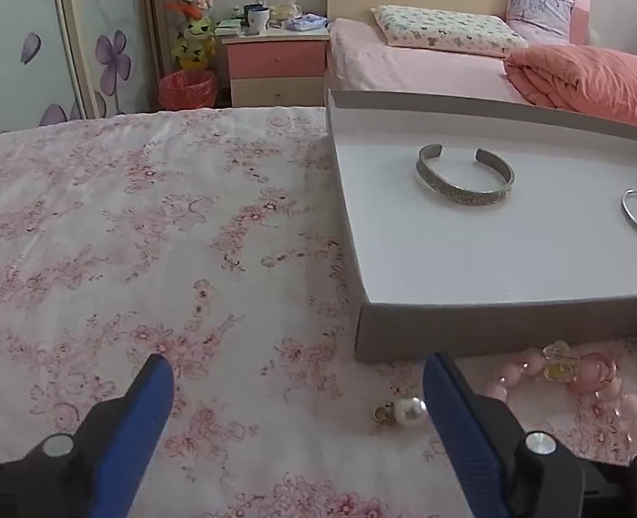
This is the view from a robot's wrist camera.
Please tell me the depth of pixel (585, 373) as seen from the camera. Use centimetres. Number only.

15.3

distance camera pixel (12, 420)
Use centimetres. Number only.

13.4

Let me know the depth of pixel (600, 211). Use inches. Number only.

10.0

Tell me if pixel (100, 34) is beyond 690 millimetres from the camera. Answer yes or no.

yes

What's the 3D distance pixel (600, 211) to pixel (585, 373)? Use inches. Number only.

6.1

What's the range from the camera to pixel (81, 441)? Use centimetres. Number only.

7.2

